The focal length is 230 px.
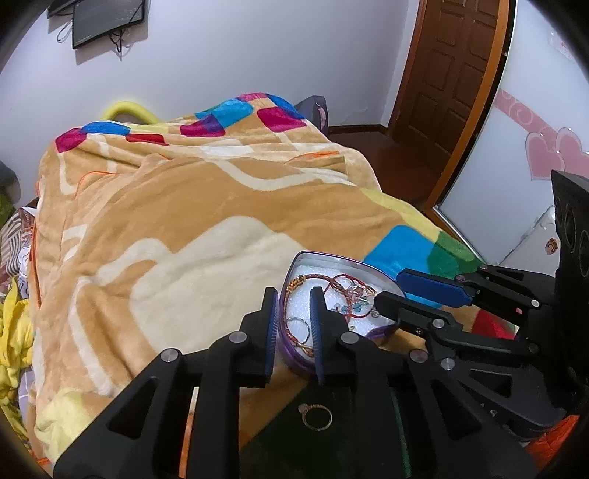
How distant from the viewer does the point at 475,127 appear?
670 mm

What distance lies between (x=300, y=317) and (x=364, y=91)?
1.911 meters

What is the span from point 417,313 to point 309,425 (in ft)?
0.339

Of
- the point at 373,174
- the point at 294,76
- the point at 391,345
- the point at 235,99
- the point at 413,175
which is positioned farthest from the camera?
the point at 413,175

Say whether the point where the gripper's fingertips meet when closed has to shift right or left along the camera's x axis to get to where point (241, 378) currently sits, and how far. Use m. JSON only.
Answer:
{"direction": "left", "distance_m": 0.018}

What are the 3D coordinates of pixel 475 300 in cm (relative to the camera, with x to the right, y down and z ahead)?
(12.7, 4.4, 11.7)

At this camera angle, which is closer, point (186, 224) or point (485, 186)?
point (186, 224)

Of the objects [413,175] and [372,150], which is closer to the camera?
[413,175]

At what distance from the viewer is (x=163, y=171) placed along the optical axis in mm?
237

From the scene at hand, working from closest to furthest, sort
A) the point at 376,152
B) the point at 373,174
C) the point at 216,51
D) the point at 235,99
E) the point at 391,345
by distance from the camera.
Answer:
the point at 391,345 < the point at 373,174 < the point at 235,99 < the point at 216,51 < the point at 376,152

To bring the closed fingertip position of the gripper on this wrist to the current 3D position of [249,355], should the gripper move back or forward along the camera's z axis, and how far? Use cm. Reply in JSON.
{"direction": "back", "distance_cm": 5.6}

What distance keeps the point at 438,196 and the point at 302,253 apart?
1140mm

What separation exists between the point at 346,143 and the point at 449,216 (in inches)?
38.34

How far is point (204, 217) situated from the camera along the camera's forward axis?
217 millimetres

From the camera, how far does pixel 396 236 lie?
242 millimetres

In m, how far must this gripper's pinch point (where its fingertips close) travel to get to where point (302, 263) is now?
0.054

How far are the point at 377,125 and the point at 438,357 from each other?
2.220 m

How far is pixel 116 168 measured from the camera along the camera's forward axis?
0.330 metres

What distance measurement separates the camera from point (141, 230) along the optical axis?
0.637ft

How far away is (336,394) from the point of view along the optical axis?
13.1 centimetres

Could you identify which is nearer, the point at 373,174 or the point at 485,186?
the point at 373,174

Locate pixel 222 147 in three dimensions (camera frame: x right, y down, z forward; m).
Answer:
(-0.168, -0.209, 0.479)

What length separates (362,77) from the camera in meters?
1.374

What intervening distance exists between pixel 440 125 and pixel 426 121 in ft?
0.452

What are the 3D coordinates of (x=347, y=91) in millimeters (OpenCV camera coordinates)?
(398, -1109, 1429)

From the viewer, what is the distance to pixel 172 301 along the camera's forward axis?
16.9 cm

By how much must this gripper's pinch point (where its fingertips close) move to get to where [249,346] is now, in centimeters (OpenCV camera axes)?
(-1.7, 0.6, -5.4)
